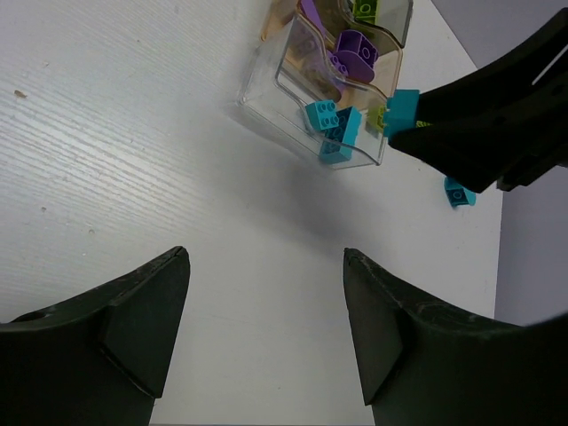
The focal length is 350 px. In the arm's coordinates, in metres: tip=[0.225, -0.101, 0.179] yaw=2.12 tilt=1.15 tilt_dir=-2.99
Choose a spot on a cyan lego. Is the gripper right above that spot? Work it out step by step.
Cyan lego: pixel (322, 114)
Spot straight below the gripper: (132, 254)
Error right in the image ≈ 0.190 m
Error up in the image ≈ 0.158 m
Image right, in the arm's axes = (cos(yaw), sin(yaw)) = (cos(2.12), sin(2.12)) = (-0.522, 0.853)
Image up, in the arm's axes = (-sin(yaw), cos(yaw)) = (-0.853, -0.522)
Move = error right * image right + error up * image up = 0.190 * (-0.522, 0.853) + 0.158 * (-0.853, -0.522) = (-0.234, 0.080) m
New position = tip + move = (0.225, -0.101) + (-0.234, 0.080) = (-0.009, -0.021) m
Distance to move = sqrt((-0.234)^2 + 0.080^2) = 0.247 m
Lined up (within 0.02 m)? 0.247 >= 0.02, so no
